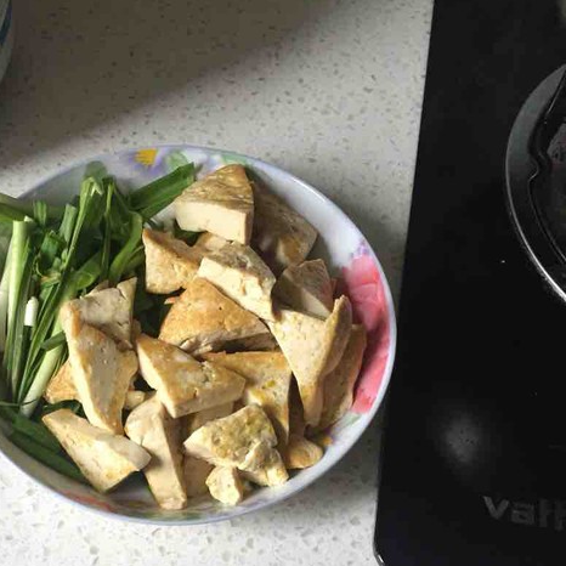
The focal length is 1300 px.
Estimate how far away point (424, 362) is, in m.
0.63
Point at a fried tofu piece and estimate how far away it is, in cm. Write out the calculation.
Position in the image: (313, 350)
Endpoints: (306, 423), (337, 299)
Apparent size = sqrt((337 - 306)**2 + (423 - 299)**2) = 128 px
Real size ~ 5.7 cm
Depth = focal length * real size / apparent size = 1300 * 5.7 / 128 = 57.9 cm
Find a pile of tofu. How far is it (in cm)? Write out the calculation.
Position in the image: (210, 354)
Endpoints: (108, 490), (307, 222)
Apparent size = sqrt((307 - 108)**2 + (490 - 222)**2) = 334 px
Real size ~ 15.0 cm
Depth = focal length * real size / apparent size = 1300 * 15.0 / 334 = 58.4 cm
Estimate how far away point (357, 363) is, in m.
0.59
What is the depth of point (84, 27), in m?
0.74
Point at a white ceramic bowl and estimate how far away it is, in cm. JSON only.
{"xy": [329, 247], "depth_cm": 63.3}
